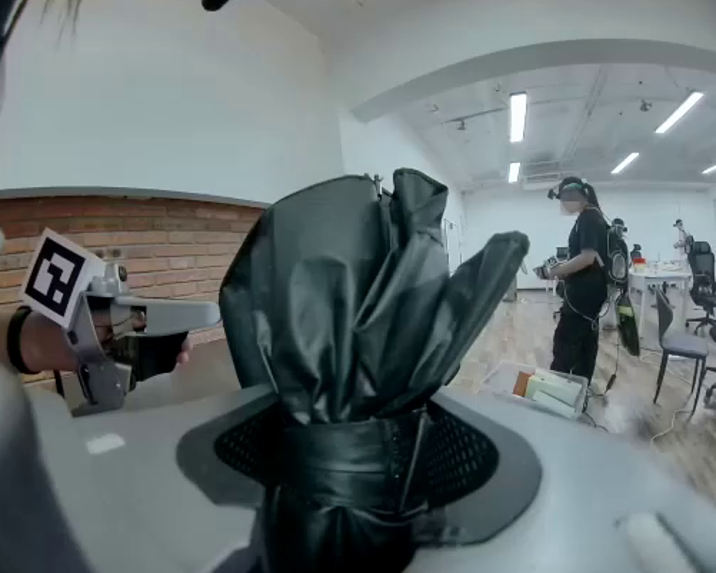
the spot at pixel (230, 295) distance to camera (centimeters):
9
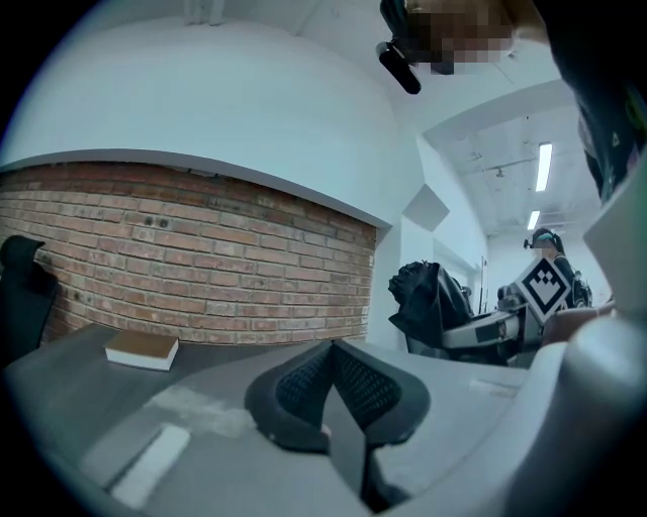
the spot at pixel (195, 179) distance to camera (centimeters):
46
